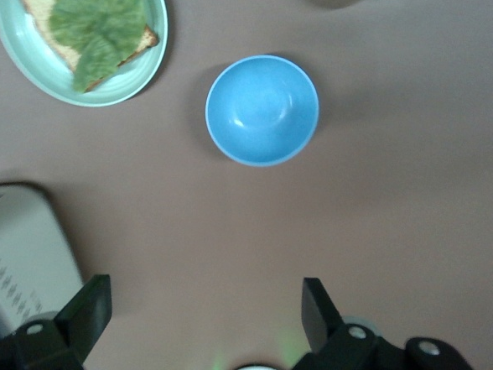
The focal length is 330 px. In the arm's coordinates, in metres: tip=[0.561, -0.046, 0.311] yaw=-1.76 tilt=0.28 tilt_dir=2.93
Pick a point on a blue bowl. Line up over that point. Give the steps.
Blue bowl: at (262, 107)
Where the gripper would land: (219, 145)
Error right in the image ≈ 0.056 m
Error up in the image ≈ 0.040 m
Image right, in the arm's axes = (cos(yaw), sin(yaw)) = (cos(-1.76), sin(-1.76)) = (-0.188, -0.982)
Image up, in the arm's axes = (-sin(yaw), cos(yaw)) = (0.982, -0.188)
Move = error right * image right + error up * image up = 0.056 * (-0.188, -0.982) + 0.040 * (0.982, -0.188) = (0.029, -0.063) m
Goal = tip + move = (0.561, -0.046) + (0.029, -0.063) = (0.590, -0.109) m
Distance to move = sqrt(0.029^2 + (-0.063)^2) = 0.069 m
Lined up before moving (within 0.02 m)? 0.069 >= 0.02, so no
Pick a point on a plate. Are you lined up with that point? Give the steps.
Plate: at (37, 61)
Where the gripper would land: (219, 145)
Error right in the image ≈ -0.226 m
Error up in the image ≈ 0.105 m
Image right, in the arm's axes = (cos(yaw), sin(yaw)) = (cos(-1.76), sin(-1.76)) = (-0.188, -0.982)
Image up, in the arm's axes = (-sin(yaw), cos(yaw)) = (0.982, -0.188)
Move = error right * image right + error up * image up = -0.226 * (-0.188, -0.982) + 0.105 * (0.982, -0.188) = (0.146, 0.202) m
Goal = tip + move = (0.561, -0.046) + (0.146, 0.202) = (0.707, 0.156) m
Distance to move = sqrt(0.146^2 + 0.202^2) = 0.249 m
Lined up (within 0.02 m)? 0.249 >= 0.02, so no
